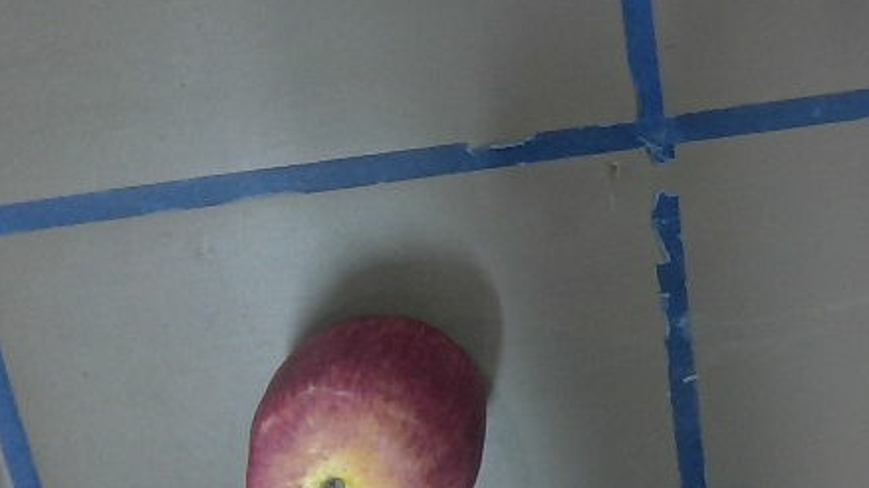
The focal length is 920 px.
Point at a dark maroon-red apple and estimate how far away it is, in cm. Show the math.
Position in the image: (368, 431)
Opposite edges: (260, 402), (470, 486)
Span in the image = √((470 − 260)² + (486 − 402)²) = 226 px
Real span ≈ 6.7 cm
Depth = focal length × real span ÷ span in the image = 920 × 6.7 ÷ 226 = 27.3 cm
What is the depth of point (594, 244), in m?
0.32
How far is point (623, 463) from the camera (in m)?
0.34
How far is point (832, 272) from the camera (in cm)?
32.4
